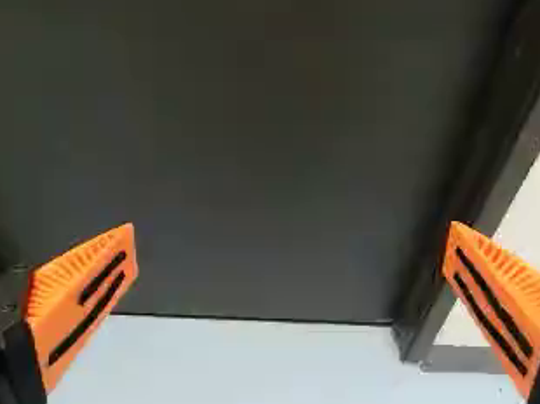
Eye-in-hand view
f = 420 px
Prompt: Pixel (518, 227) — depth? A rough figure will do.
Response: 67 cm

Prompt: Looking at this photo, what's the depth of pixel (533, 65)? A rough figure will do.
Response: 45 cm

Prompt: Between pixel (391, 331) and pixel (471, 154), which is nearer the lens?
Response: pixel (471, 154)

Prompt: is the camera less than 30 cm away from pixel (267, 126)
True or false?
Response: false

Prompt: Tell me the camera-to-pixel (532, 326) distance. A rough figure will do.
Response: 13 cm

